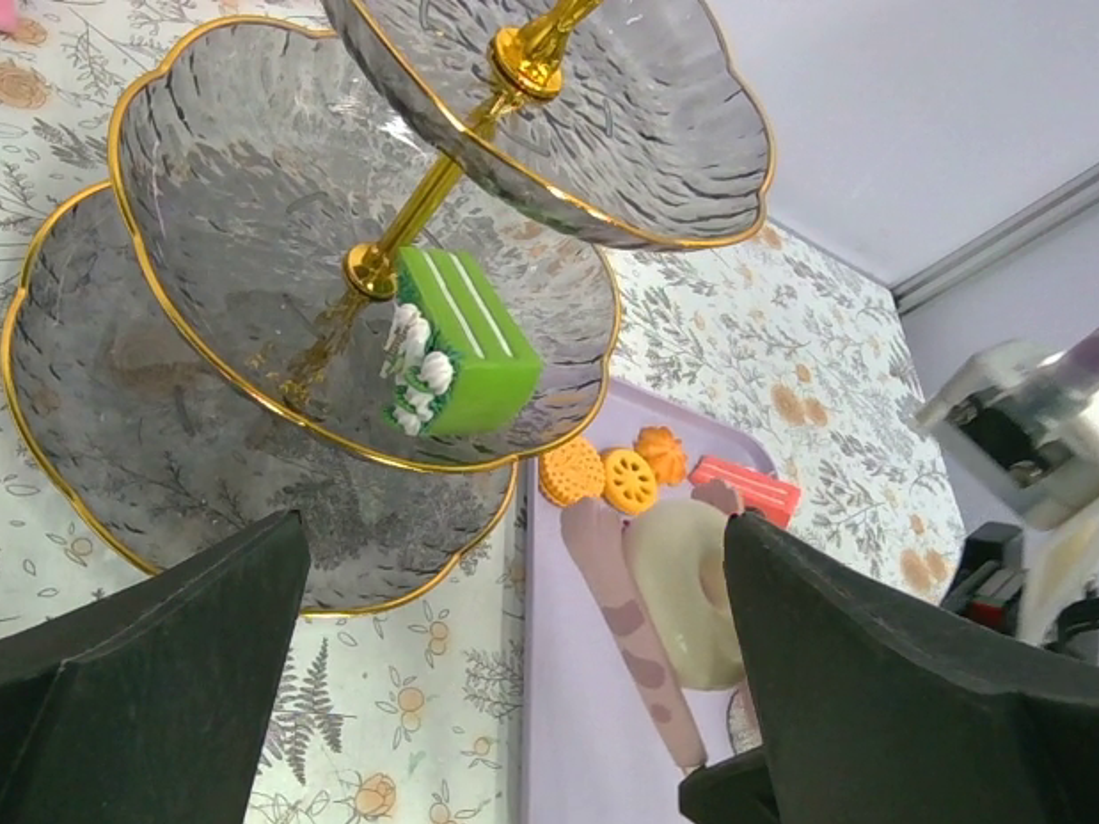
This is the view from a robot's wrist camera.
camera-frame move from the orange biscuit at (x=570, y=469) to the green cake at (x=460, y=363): 1.8 in to the left, 1.7 in up and 8.7 in back
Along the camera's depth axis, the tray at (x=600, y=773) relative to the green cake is farther.
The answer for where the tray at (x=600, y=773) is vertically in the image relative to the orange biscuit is down.
